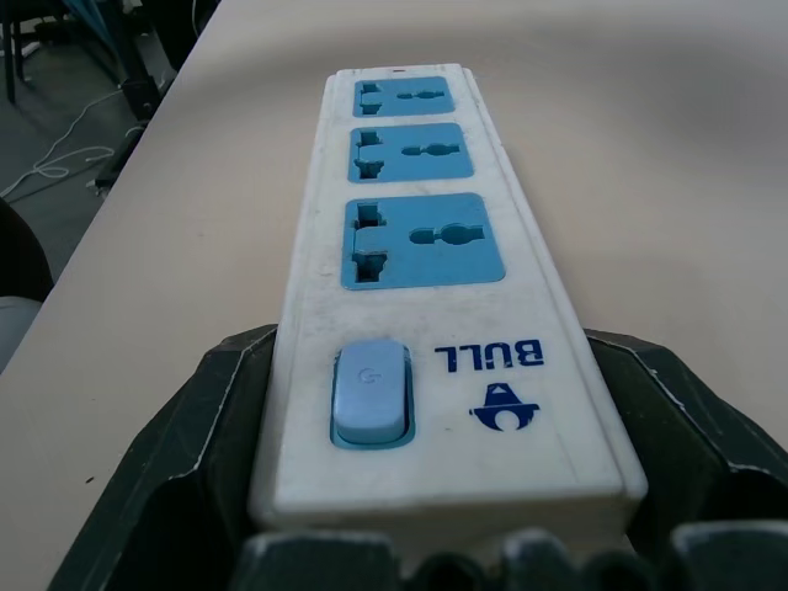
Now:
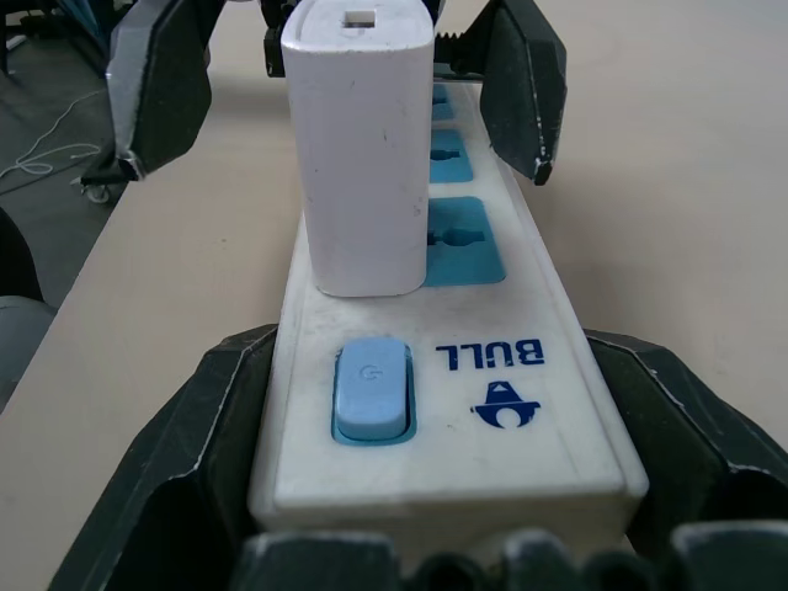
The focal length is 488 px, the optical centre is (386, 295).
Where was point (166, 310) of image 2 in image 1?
[171, 308]
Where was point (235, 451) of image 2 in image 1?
on the gripper
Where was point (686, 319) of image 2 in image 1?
[699, 307]
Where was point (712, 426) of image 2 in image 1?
on the gripper
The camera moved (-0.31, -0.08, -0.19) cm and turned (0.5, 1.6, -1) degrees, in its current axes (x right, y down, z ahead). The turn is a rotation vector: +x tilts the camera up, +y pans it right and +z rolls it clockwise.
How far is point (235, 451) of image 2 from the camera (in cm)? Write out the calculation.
In image 1: it moves with the camera, so can't triangulate
Depth ≈ 6.6 cm
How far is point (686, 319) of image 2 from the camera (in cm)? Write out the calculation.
In image 1: (699, 307)
Lens distortion: small
Without the rotation = (699, 307) rotated by (-0.5, -1.6, 1) degrees = (680, 316)
Disparity in x = 680 - 686 = -6 px, too small to triangulate
Depth ≈ 14.3 cm
